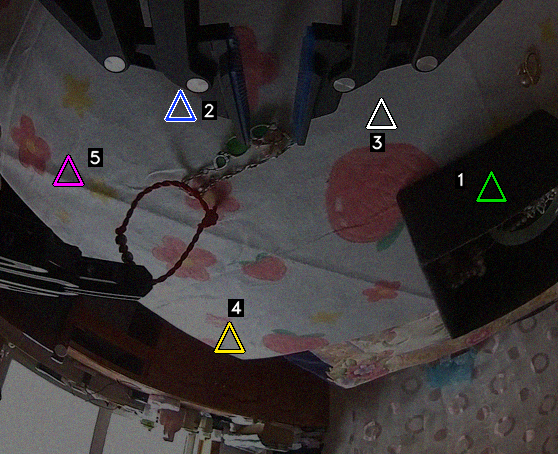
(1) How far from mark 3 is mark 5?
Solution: ~220 millimeters
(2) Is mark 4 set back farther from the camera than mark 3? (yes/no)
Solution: yes
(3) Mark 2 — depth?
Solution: Mark 2 sits about 129 millimeters away.
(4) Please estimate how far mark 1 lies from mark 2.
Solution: That's roughly 170 millimeters.
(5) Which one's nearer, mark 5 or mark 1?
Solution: Pretty sure it's mark 1.
